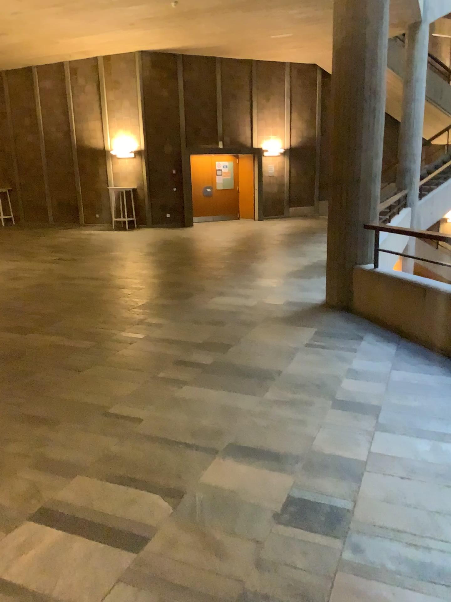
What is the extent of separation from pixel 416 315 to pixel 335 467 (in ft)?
7.42

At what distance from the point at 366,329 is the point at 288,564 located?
316 centimetres

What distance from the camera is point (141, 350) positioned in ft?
14.4

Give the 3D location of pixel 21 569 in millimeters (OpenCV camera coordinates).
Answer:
(-794, 1072, 1949)

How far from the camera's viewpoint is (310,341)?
14.8ft

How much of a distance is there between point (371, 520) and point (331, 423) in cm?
87

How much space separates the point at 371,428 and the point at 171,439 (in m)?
1.18

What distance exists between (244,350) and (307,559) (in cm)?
241

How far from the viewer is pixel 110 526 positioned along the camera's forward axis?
7.15ft

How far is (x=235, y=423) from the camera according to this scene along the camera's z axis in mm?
3072

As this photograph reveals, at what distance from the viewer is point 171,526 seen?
7.13ft

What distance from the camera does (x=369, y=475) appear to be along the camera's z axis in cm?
251

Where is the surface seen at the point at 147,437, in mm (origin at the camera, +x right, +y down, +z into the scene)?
(-449, 838, 2926)

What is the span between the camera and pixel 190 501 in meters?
2.35

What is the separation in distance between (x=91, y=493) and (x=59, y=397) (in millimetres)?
1198

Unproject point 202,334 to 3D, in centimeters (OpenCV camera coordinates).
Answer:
(-21, 38, 475)

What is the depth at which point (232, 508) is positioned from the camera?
2.29 m

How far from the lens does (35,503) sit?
92.7 inches
